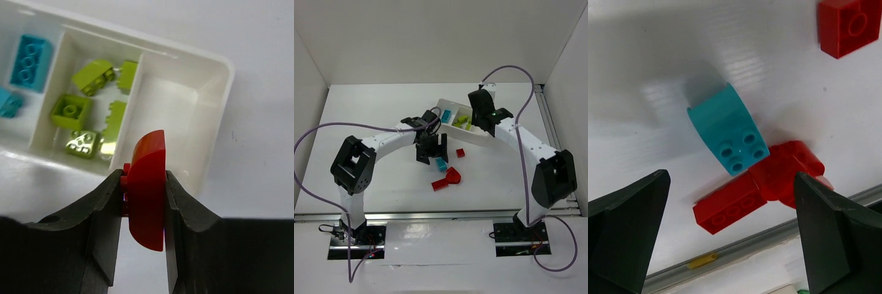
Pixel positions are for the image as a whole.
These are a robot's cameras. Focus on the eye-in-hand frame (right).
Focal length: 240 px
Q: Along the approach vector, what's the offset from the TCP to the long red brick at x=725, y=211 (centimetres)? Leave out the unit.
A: 1.5
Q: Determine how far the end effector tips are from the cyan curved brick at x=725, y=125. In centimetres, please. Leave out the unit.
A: 3.2
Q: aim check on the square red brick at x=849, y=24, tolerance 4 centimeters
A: No
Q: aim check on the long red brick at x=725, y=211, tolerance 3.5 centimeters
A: No
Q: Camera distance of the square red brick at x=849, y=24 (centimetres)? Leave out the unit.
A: 14.3
